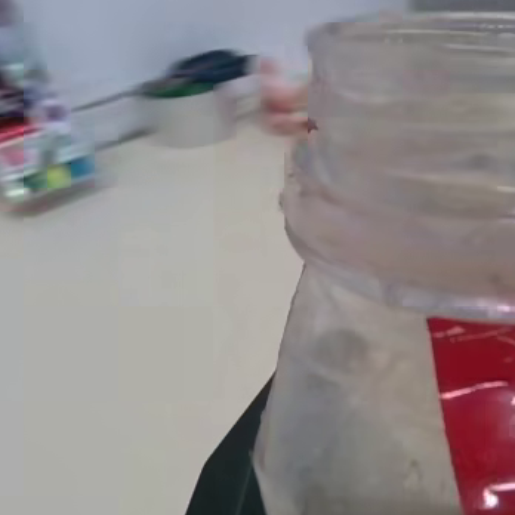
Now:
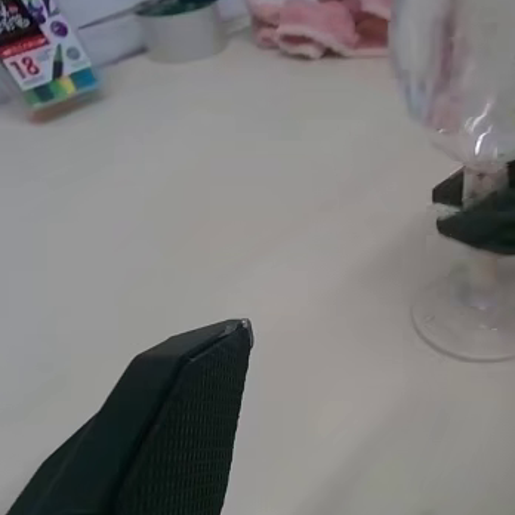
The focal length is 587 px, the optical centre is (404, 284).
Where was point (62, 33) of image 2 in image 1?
[57, 117]
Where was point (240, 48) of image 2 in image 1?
[249, 133]
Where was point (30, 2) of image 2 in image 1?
[20, 84]
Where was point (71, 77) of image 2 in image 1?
[64, 166]
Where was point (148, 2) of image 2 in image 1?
[152, 82]
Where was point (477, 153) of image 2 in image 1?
moved
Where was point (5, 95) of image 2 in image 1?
out of view
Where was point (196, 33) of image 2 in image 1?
[204, 116]
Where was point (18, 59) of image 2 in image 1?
[5, 147]
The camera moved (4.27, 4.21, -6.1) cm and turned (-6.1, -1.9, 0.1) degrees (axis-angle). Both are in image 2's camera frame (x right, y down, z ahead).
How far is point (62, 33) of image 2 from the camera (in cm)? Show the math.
Match in image 1: (57, 117)
Lens distortion: too large to triangulate
Estimated depth ≈ 49.7 cm
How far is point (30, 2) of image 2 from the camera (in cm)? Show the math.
Match in image 1: (20, 84)
Lens distortion: too large to triangulate
Estimated depth ≈ 48.3 cm
